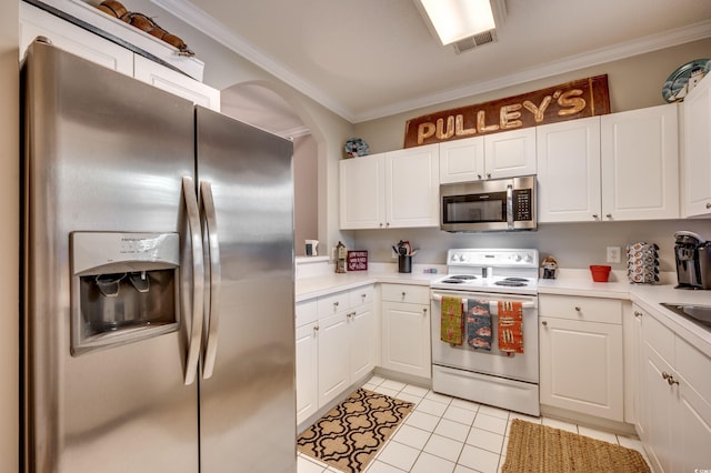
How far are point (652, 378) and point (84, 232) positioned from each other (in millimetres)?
2379

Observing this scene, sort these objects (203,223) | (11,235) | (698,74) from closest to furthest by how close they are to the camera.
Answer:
(11,235) → (203,223) → (698,74)

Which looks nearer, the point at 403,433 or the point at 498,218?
the point at 403,433

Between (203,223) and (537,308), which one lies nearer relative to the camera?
(203,223)

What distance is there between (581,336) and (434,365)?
3.33 feet

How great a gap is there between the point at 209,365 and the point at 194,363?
0.05m

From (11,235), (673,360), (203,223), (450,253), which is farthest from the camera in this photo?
(450,253)

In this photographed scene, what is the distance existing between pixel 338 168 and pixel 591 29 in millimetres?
2274

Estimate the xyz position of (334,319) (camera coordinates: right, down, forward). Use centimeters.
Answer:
(-15, 59, 230)

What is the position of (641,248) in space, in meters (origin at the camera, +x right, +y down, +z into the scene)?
(1.97, 0.08, 2.21)

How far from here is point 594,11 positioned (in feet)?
6.47

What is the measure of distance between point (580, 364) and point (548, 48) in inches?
87.7

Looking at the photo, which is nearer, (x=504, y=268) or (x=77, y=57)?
(x=77, y=57)

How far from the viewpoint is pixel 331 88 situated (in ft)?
9.71

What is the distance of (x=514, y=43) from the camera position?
2.29 meters

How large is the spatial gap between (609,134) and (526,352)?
161 cm

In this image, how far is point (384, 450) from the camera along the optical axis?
1870 millimetres

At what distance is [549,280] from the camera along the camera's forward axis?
249 cm

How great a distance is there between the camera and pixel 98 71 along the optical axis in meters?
0.81

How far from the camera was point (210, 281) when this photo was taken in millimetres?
1019

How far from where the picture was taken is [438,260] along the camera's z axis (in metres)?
3.13

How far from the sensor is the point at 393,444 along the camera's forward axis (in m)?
1.92

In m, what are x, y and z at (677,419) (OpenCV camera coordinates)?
(1.28, 0.73, 1.28)
